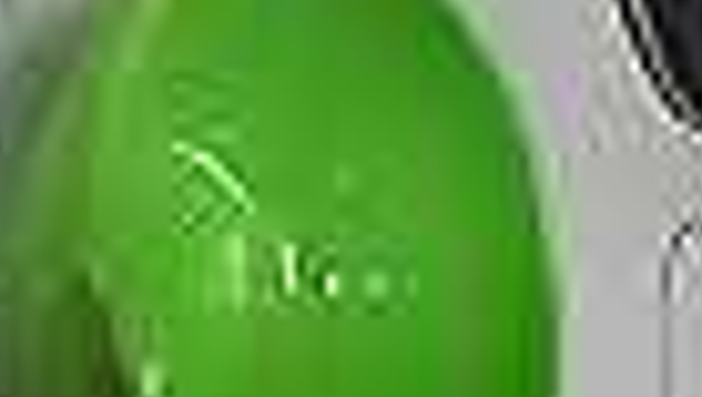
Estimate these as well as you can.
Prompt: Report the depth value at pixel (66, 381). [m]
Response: About 0.107 m

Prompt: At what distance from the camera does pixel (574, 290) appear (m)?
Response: About 0.305 m

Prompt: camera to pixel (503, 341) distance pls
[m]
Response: About 0.176 m

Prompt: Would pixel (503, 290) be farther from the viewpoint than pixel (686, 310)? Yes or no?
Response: No

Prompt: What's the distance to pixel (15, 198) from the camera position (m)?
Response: About 0.148 m

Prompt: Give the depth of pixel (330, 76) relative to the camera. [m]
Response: About 0.172 m

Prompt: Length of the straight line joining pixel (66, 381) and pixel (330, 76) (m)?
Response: About 0.084 m

